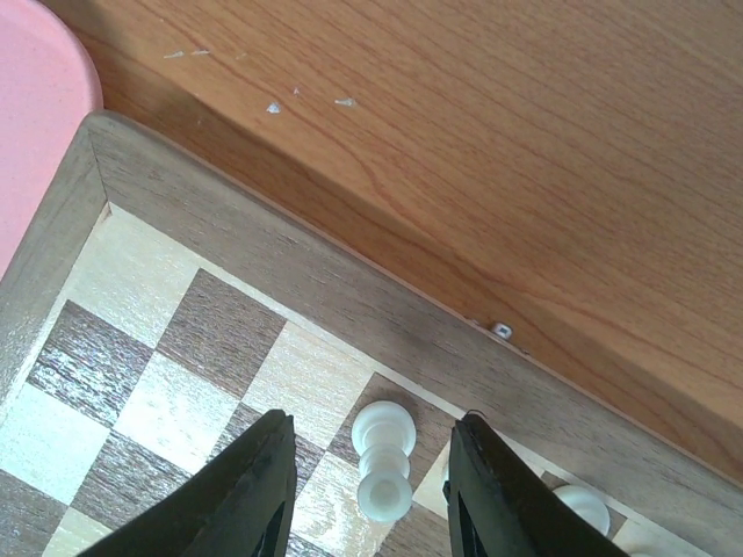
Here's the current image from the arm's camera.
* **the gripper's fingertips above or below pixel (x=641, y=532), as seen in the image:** above
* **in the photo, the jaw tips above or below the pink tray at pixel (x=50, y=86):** below
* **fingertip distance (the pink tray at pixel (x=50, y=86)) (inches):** 6.2
